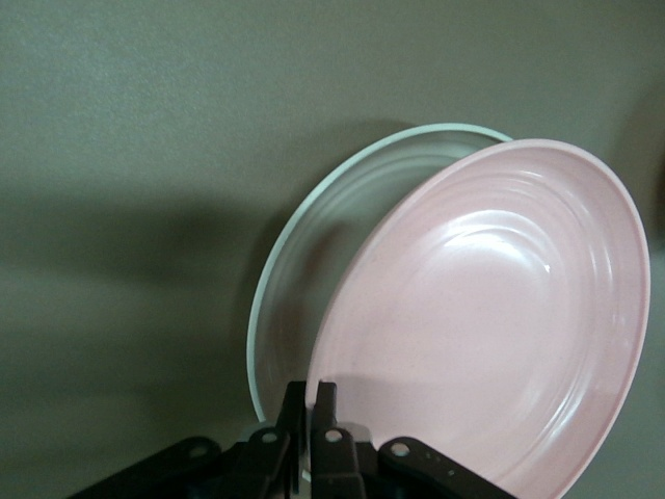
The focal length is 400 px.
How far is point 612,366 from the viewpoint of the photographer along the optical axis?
0.654ft

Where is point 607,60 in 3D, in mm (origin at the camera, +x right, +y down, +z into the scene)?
(167, -119, 246)

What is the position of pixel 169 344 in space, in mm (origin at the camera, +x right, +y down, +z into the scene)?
(-73, 40, 177)

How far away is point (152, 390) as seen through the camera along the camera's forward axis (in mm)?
178

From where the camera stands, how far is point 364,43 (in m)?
0.183

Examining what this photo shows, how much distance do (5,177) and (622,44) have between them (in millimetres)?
330

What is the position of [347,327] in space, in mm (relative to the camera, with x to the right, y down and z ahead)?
(5, 30, 162)

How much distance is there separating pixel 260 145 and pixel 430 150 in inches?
3.37

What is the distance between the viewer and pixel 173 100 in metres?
0.157

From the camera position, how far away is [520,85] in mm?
224

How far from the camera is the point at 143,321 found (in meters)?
0.171

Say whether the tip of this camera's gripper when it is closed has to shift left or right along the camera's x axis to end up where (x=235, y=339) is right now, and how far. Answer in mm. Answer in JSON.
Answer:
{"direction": "left", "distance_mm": 37}

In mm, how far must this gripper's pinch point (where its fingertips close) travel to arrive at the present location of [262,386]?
33

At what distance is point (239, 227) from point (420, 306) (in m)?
0.087

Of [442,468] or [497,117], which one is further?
[497,117]

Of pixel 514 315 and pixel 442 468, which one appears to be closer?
pixel 442 468

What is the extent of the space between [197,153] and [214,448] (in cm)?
11.2

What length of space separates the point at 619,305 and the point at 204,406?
20.9 cm

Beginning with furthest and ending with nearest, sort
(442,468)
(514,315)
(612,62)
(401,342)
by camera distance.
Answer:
(612,62)
(514,315)
(401,342)
(442,468)

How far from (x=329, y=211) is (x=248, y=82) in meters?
0.066

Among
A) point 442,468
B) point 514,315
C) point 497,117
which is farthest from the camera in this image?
point 497,117

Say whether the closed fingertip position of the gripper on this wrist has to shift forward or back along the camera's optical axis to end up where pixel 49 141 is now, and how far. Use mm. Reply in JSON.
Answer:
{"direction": "back", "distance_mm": 20}

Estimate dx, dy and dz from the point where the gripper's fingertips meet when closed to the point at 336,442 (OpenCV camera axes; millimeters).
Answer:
(10, -8, -49)

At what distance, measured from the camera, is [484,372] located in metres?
0.193

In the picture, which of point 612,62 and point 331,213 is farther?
point 612,62

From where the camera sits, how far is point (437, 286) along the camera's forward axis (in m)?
0.179

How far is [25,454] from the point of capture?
0.164 metres
